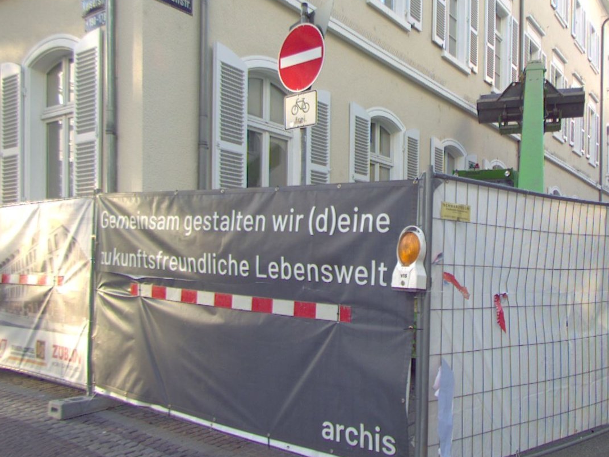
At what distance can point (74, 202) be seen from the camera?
5.82 meters

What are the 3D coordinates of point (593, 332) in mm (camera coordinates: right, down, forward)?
(2317, 805, 4258)

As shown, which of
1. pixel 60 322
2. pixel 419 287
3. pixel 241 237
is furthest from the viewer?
pixel 60 322

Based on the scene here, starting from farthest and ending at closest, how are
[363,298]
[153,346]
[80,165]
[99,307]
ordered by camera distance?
[80,165]
[99,307]
[153,346]
[363,298]

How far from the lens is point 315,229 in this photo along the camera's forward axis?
377cm

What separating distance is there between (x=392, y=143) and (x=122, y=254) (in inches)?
255

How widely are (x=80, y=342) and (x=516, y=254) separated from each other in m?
4.14

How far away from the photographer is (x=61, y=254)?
5.99 meters

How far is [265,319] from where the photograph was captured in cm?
408

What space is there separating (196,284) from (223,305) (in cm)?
34

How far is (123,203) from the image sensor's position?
5.22m

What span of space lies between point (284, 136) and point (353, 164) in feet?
4.47

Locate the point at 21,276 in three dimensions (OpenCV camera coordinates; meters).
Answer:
(-3.06, 0.51, 6.53)

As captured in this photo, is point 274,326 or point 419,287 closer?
point 419,287

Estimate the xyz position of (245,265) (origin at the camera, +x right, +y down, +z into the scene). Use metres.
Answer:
(-0.42, 0.27, 4.19)

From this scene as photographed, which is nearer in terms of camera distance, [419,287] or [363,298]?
[419,287]

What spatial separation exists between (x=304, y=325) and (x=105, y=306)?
2364 mm

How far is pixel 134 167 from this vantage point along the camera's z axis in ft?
20.6

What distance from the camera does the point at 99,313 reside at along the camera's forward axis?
17.8 feet

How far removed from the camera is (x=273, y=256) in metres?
3.99

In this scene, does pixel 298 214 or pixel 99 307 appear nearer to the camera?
pixel 298 214

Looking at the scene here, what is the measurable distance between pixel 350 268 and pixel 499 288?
103 centimetres

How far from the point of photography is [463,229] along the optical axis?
11.3ft
